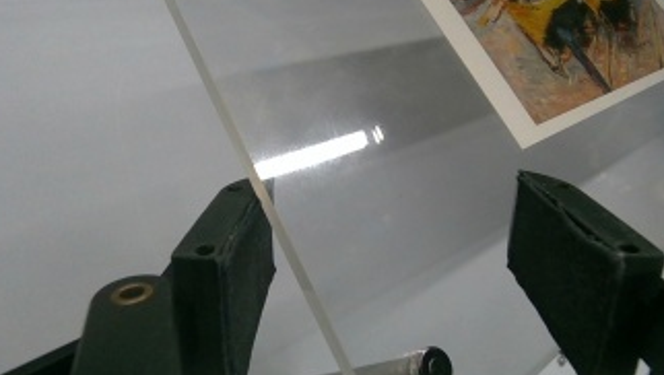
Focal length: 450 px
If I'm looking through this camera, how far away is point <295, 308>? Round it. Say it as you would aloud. Fifteen centimetres.
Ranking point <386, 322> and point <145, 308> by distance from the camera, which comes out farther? Point <386, 322>.
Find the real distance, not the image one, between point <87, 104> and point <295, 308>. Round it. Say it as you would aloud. Twelve centimetres.
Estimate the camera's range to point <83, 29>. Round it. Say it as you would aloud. Twenty centimetres.
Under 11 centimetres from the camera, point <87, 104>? No.
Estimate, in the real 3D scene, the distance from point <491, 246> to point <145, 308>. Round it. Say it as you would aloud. Sixteen centimetres.
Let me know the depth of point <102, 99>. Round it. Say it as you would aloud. Eighteen centimetres.
